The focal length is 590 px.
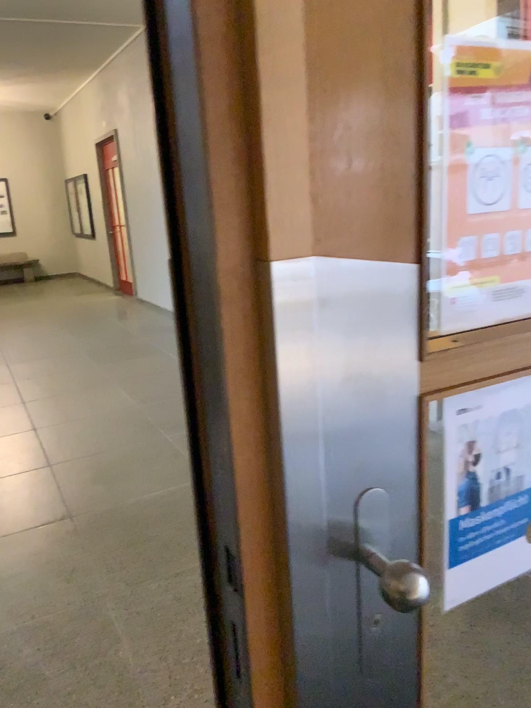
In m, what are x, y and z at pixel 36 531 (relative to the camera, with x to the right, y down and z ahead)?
(-1.03, 0.83, 2.65)

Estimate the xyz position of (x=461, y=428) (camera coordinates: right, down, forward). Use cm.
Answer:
(24, 10, 70)

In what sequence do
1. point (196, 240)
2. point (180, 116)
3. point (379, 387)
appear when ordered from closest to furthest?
point (180, 116), point (196, 240), point (379, 387)

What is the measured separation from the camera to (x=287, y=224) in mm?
526

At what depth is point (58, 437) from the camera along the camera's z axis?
3.74 meters

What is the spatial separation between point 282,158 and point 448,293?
0.86ft

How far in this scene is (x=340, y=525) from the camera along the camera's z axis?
618 millimetres

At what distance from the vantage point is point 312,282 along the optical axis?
1.78ft

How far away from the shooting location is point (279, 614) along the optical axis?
60cm

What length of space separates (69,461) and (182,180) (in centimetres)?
316

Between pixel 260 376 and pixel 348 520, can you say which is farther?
pixel 348 520

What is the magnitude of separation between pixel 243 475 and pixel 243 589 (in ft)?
0.44

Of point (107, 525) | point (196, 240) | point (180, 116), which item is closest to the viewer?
point (180, 116)

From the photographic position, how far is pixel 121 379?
4.82 m

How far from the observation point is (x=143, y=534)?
2557mm

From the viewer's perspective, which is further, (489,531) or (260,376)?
(489,531)

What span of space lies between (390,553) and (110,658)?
1.56 meters

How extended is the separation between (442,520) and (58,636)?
1.73 m

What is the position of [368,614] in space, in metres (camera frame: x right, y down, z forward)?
(0.11, 0.29, 0.64)

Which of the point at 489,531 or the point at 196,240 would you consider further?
the point at 489,531

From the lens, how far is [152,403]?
14.0 feet

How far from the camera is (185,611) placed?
2062 millimetres

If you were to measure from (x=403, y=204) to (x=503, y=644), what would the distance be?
5.68 ft
